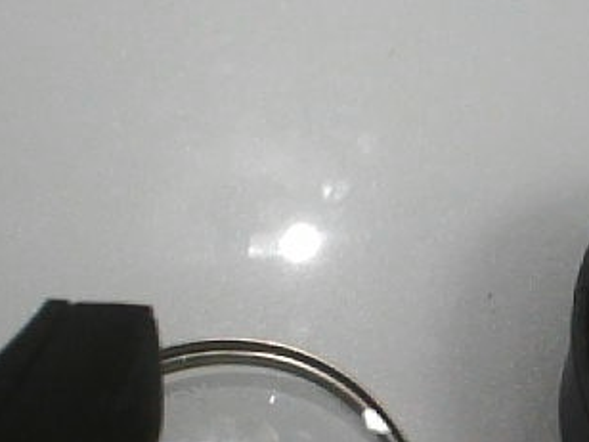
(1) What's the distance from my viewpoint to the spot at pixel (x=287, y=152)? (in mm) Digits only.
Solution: 441
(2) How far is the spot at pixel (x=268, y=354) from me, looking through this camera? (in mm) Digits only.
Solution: 391
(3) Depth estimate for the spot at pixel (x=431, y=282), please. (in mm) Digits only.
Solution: 399
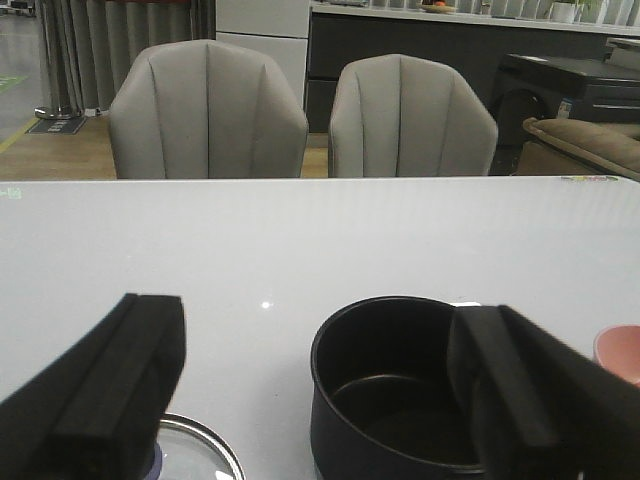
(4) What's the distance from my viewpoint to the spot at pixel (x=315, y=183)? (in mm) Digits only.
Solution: 891
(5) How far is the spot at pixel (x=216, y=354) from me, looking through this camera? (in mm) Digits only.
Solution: 471
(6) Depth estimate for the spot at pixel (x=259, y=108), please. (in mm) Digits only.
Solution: 1263
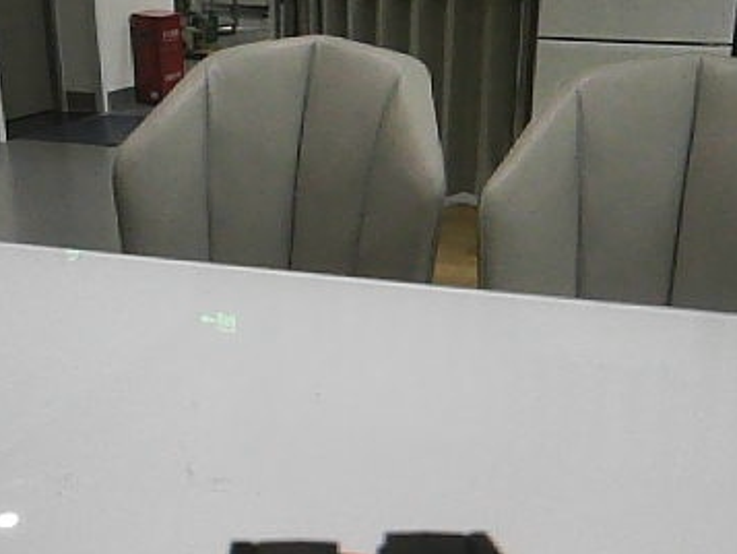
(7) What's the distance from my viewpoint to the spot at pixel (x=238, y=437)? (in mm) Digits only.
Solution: 661
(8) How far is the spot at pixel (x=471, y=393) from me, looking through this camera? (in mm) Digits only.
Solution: 729
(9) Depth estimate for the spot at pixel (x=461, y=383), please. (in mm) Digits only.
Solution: 745
